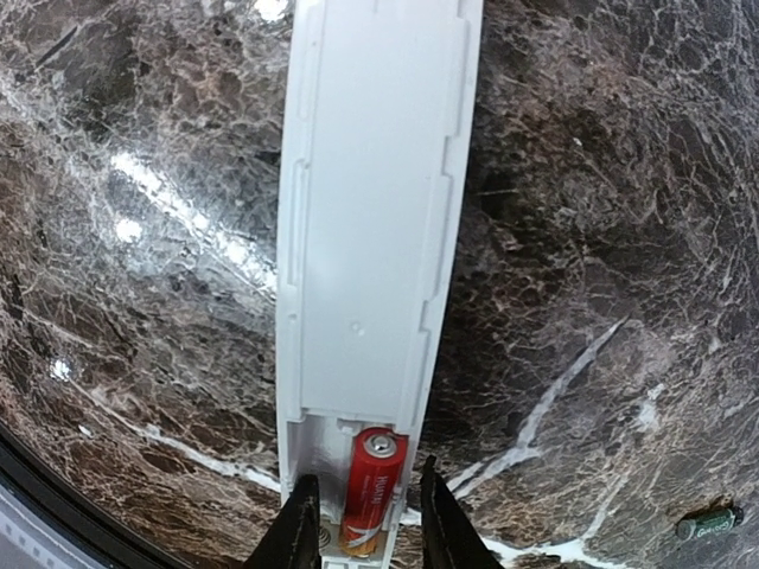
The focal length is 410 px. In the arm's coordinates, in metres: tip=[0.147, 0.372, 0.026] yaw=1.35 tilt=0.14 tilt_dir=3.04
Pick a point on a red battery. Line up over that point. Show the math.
Red battery: at (370, 492)
Going straight down, the gripper lands at: (369, 491)
Gap right in the image ≈ 0.001 m
Gap up in the image ≈ 0.011 m
Image right, in the arm's axes = (cos(yaw), sin(yaw)) = (cos(1.35), sin(1.35)) = (0.219, 0.976)
Image up, in the arm's axes = (-sin(yaw), cos(yaw)) = (-0.976, 0.219)
Move = gap right × image right + gap up × image up = 0.001 × (0.219, 0.976) + 0.011 × (-0.976, 0.219) = (-0.011, 0.003) m
Goal = tip + move = (0.147, 0.372) + (-0.011, 0.003) = (0.136, 0.375) m
Length of the move = √((-0.011)² + 0.003²) = 0.011 m
Lined up before the move (within 0.02 m)? 0.011 < 0.02, so yes
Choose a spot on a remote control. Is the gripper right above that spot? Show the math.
Remote control: at (374, 237)
Going straight down, the gripper lands at: (369, 491)
Gap right in the image ≈ 0.002 m
Gap up in the image ≈ 0.066 m
Image right, in the arm's axes = (cos(yaw), sin(yaw)) = (cos(1.35), sin(1.35)) = (0.219, 0.976)
Image up, in the arm's axes = (-sin(yaw), cos(yaw)) = (-0.976, 0.219)
Move = gap right × image right + gap up × image up = 0.002 × (0.219, 0.976) + 0.066 × (-0.976, 0.219) = (-0.064, 0.016) m
Goal = tip + move = (0.147, 0.372) + (-0.064, 0.016) = (0.083, 0.388) m
Length of the move = √((-0.064)² + 0.016²) = 0.066 m
Lined up (within 0.02 m)? 0.066 ≥ 0.02, so no
